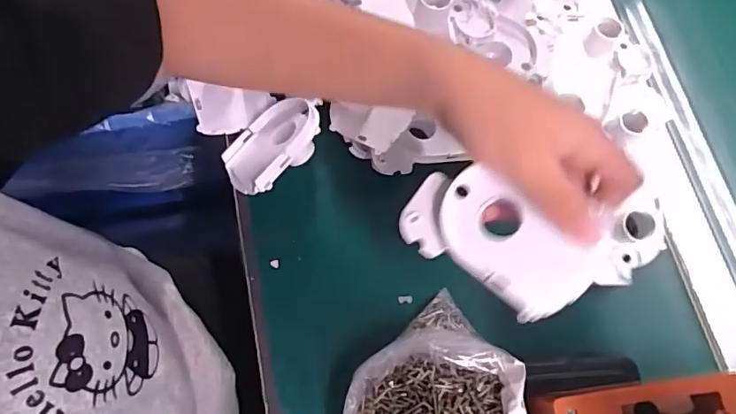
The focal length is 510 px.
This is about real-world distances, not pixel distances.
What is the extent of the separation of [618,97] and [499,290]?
0.264m

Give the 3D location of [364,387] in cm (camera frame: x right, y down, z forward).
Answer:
(-0.2, 12.4, 34.7)

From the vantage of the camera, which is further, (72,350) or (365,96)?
(365,96)

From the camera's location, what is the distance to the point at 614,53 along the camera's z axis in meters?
0.464

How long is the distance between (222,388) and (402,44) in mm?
327

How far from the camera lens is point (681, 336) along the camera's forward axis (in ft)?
1.325

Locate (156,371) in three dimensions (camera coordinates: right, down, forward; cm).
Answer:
(-13.0, 10.1, 30.9)

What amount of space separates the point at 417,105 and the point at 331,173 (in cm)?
12.7

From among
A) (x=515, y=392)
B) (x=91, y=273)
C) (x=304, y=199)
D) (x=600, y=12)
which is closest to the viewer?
(x=91, y=273)

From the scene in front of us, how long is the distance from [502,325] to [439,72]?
9.45 inches

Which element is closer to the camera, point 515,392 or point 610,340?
point 515,392

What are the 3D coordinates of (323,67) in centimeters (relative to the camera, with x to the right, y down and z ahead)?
(-2.7, -8.3, 30.1)

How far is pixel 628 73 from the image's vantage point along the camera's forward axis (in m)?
0.455

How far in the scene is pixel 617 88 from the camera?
44.5cm

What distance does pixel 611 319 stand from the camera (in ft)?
1.338

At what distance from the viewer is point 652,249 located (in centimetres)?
40.7

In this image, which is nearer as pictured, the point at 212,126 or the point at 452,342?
the point at 452,342

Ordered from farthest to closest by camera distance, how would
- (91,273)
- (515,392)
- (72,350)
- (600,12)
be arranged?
(600,12) → (515,392) → (91,273) → (72,350)

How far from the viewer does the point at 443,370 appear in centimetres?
35.3

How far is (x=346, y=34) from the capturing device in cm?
28.2

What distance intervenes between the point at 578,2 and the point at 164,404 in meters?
0.483

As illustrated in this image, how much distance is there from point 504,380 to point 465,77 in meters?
0.204

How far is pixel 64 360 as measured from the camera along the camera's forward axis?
248 mm
